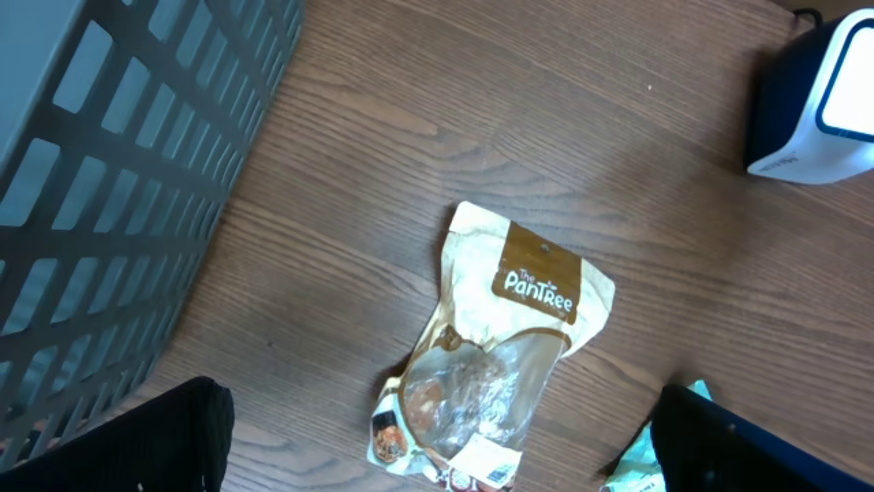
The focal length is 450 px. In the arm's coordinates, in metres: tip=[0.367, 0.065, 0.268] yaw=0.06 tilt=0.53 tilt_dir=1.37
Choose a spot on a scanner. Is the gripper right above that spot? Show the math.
Scanner: at (820, 94)
Spot straight below the gripper: (386, 305)
Offset right in the image ≈ 0.335 m
Offset up in the image ≈ 0.170 m
Image right, in the arm's axes = (cos(yaw), sin(yaw)) = (cos(0.06), sin(0.06)) = (0.998, 0.060)
Image up, in the arm's axes = (-sin(yaw), cos(yaw)) = (-0.060, 0.998)
Move = offset right * image right + offset up * image up = 0.335 * (0.998, 0.060) + 0.170 * (-0.060, 0.998) = (0.324, 0.190) m
Goal = tip + move = (0.367, 0.065) + (0.324, 0.190) = (0.691, 0.255) m
Length of the move = sqrt(0.324^2 + 0.190^2) = 0.376 m
Lined up (within 0.02 m)? 0.376 >= 0.02, so no
